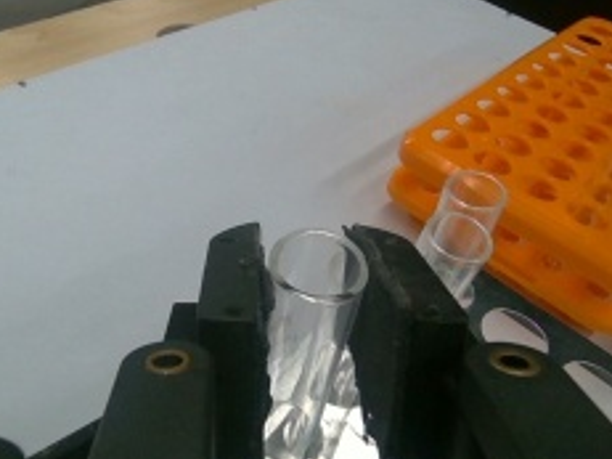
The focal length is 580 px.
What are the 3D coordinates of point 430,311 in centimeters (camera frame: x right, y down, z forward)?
(1.7, 1.1, 8.1)

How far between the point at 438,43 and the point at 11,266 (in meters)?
0.362

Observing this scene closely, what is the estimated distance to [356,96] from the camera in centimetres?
38.7

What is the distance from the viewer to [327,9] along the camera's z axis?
47.9 centimetres

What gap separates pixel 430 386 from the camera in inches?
3.13

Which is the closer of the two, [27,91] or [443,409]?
[443,409]

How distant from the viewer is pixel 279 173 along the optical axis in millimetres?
315

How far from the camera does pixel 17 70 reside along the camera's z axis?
0.377 meters

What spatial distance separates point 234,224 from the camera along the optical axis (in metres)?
0.280

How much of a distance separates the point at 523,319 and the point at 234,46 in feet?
1.010

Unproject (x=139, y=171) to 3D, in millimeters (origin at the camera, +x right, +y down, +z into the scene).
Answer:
(-87, -30, 295)

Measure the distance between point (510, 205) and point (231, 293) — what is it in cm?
19.5

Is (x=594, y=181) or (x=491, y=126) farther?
(x=491, y=126)

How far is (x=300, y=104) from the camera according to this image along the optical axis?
14.52 inches

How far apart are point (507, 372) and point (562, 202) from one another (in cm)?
20.4

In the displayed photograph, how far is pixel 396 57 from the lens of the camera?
438 mm

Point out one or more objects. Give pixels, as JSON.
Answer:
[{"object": "glass tube", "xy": [308, 332]}]

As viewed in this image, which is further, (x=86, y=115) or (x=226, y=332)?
(x=86, y=115)
